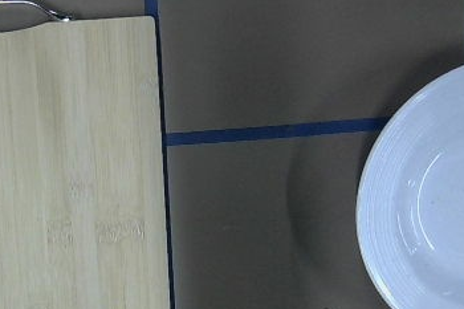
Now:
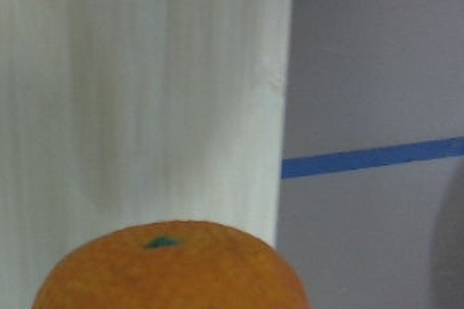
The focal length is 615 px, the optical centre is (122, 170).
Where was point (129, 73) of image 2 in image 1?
[67, 75]
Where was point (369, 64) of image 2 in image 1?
[219, 75]
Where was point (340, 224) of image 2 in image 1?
[211, 177]
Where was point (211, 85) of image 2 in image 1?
[114, 83]
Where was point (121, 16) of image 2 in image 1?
[62, 45]
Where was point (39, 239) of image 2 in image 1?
[18, 164]
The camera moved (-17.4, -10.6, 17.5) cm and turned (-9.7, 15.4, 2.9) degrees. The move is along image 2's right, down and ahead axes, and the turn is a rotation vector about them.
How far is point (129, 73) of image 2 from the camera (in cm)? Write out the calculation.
In image 1: (67, 75)
Lens distortion: small
Without the rotation = (67, 75) rotated by (9.7, -15.4, -2.9) degrees = (-123, -39)
Disparity in x = -123 - 129 = -252 px
Pixels from centre = -123 - 122 = -245 px
Depth = (focal length * move right - pixels from centre * move ahead) / disparity = (615 * (-17.4) - (-245) * 17.5) / (-252) = (-10701 - (-4287.5)) / (-252) = -6413.5 / (-252) = 25.5 cm
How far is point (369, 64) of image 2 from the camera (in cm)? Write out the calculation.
In image 1: (219, 75)
Lens distortion: small
Without the rotation = (219, 75) rotated by (9.7, -15.4, -2.9) degrees = (45, -36)
Disparity in x = 45 - 369 = -324 px
Pixels from centre = 45 - 122 = -77 px
Depth = (focal length * move right - pixels from centre * move ahead) / disparity = (615 * (-17.4) - (-77) * 17.5) / (-324) = (-10701 - (-1347.5)) / (-324) = -9353.5 / (-324) = 28.9 cm
